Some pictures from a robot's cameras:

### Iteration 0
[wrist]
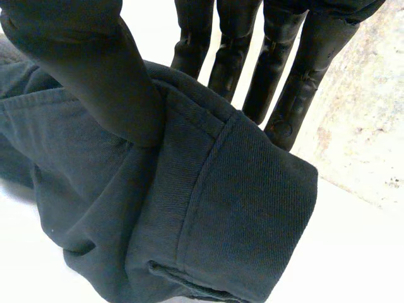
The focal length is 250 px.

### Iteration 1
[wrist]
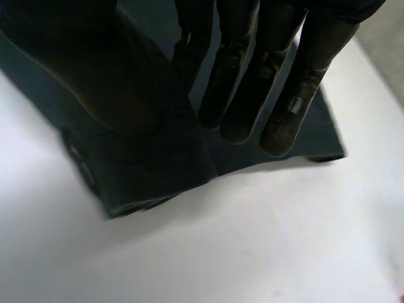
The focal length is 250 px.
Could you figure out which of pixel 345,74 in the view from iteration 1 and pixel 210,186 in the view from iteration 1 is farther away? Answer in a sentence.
Pixel 345,74 in the view from iteration 1, it's more distant.

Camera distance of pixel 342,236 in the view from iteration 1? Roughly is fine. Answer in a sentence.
The camera is 28 centimeters from pixel 342,236 in the view from iteration 1.

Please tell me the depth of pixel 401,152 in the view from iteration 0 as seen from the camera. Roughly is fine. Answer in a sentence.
It's about 54 centimeters away.

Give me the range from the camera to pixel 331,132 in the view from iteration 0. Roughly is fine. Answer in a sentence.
Pixel 331,132 in the view from iteration 0 sits about 63 centimeters away.

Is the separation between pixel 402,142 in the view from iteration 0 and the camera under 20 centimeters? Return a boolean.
False

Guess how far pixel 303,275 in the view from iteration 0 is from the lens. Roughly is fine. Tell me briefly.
Depth: 29 centimeters.

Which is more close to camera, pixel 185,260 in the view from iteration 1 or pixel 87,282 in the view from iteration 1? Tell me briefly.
Going with pixel 87,282 in the view from iteration 1.

